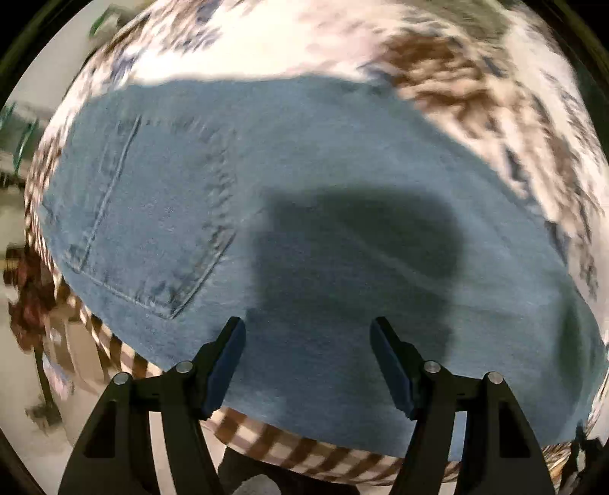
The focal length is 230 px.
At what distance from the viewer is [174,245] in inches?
5.61

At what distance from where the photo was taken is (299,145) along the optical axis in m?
0.16

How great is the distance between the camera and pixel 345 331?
0.13 m

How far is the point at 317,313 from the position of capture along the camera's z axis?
136mm

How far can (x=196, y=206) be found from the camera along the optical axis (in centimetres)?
14.9

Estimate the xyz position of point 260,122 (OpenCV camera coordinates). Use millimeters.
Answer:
(-35, -111, 161)

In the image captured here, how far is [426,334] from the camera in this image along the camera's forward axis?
13.2 centimetres

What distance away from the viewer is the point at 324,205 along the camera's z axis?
14.8 cm

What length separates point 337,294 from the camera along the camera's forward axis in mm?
138

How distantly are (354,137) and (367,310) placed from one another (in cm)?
12.6

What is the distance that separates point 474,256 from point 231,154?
0.20 meters

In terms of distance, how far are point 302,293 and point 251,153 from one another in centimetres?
10.7

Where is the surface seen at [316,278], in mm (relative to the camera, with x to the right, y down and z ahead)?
(7, 11, 140)

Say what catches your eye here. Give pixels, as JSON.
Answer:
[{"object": "back pocket", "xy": [149, 217]}, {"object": "floral cloth", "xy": [476, 76]}]

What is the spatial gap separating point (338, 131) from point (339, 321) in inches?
5.45
